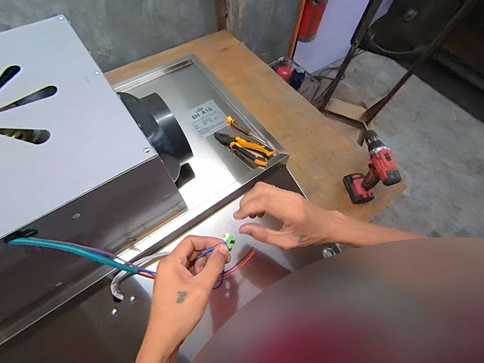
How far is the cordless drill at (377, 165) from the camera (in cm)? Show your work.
Edge pixels: (363, 122), (400, 181)
Physical size across the view ~ 23.6 cm
Size in the image = sqrt((400 - 363)**2 + (181 - 122)**2) = 70 px
Focal length ~ 210 px
Distance = focal length * physical size / size in the image = 210 * 23.6 / 70 = 70.8 cm
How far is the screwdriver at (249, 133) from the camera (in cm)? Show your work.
Edge pixels: (227, 116), (265, 144)
Physical size across the view ~ 13.0 cm
Size in the image = sqrt((265 - 227)**2 + (144 - 116)**2) = 47 px
Distance = focal length * physical size / size in the image = 210 * 13.0 / 47 = 58.1 cm
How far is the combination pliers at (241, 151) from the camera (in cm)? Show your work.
Edge pixels: (213, 133), (268, 159)
Physical size across the view ~ 15.5 cm
Size in the image = sqrt((268 - 213)**2 + (159 - 133)**2) = 61 px
Distance = focal length * physical size / size in the image = 210 * 15.5 / 61 = 53.4 cm
